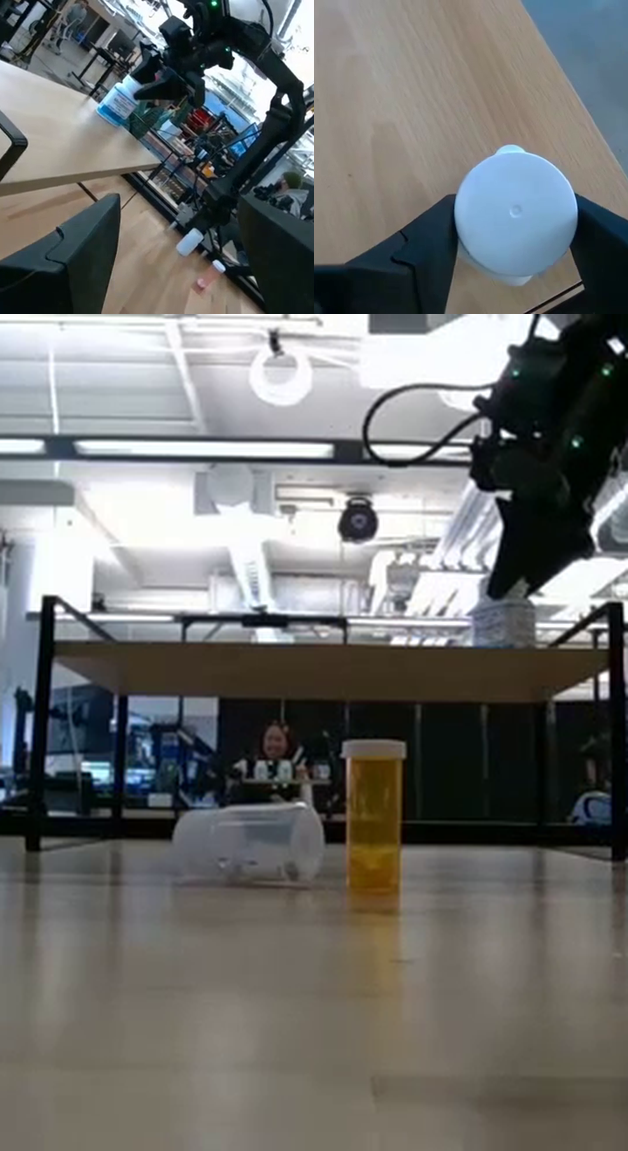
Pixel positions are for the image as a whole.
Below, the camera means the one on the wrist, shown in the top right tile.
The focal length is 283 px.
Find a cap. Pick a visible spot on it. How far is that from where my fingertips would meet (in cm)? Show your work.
Where the fingertips would meet: at (515, 205), depth ~ 10.9 cm
Cap: at (466, 235), depth ~ 8.6 cm
Forward = object depth - fingertip depth = 8.6 - 10.9 = -2.3 cm
Right of the fingertips ~ -1.7 cm
Down from the fingertips ~ 0.5 cm
Total distance = sqrt(forward**2 + right**2 + down**2) = sqrt((-2.3)**2 + (-1.7)**2 + 0.5**2) = 2.9 cm
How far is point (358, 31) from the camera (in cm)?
19.2
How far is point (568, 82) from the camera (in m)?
0.189
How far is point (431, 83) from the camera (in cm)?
18.6
